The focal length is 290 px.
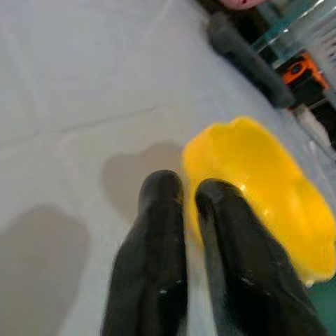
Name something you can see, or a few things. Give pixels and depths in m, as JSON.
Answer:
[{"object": "bowl", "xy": [259, 188], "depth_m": 0.230}]

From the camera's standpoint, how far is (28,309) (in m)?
0.099

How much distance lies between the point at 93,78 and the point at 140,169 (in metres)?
0.070

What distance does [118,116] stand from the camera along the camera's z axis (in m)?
0.187

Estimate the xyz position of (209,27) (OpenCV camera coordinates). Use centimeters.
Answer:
(6.2, -20.9, 41.6)

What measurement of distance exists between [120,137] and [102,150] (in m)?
0.020

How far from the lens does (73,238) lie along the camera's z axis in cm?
12.4

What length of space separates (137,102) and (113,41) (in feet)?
0.206

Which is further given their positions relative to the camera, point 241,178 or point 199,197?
point 241,178

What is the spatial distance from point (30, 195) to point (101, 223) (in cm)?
3.5

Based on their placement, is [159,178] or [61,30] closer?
[159,178]

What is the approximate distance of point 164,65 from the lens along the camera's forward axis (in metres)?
0.277

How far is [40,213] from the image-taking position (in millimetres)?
119

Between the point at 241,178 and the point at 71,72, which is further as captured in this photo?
the point at 241,178

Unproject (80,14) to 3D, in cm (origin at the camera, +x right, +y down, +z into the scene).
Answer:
(-6.7, -11.8, 21.6)

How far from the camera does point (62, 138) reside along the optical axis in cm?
14.7

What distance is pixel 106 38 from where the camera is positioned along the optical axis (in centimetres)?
22.6

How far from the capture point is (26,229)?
0.367 feet
